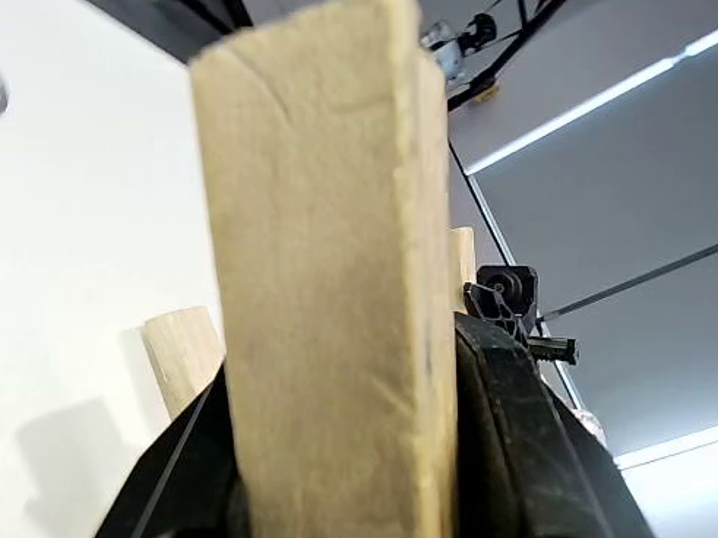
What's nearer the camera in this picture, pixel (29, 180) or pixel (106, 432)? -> pixel (106, 432)
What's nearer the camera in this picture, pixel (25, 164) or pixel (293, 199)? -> pixel (293, 199)
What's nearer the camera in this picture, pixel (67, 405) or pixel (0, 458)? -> pixel (0, 458)
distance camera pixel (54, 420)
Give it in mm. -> 215
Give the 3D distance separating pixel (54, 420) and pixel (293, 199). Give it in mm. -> 223
